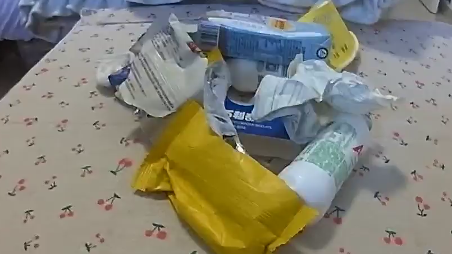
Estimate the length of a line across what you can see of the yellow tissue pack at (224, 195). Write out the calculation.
Real size: about 5.2 cm
Endpoints: (194, 230), (255, 160)
Size in pixels = sqrt((255 - 194)^2 + (230 - 160)^2) = 93 px
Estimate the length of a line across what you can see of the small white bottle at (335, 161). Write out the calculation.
Real size: about 3.2 cm
Endpoints: (314, 140), (349, 174)
Size in pixels = sqrt((349 - 314)^2 + (174 - 140)^2) = 49 px
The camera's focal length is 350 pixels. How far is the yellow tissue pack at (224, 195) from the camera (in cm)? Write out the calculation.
Depth = focal length * real size / size in pixels = 350 * 5.2 / 93 = 19.6 cm
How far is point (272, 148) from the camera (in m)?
0.25
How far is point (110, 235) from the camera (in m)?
0.20
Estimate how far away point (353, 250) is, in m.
0.20
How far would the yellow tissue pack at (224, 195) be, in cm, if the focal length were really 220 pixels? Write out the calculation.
Depth = focal length * real size / size in pixels = 220 * 5.2 / 93 = 12.3 cm
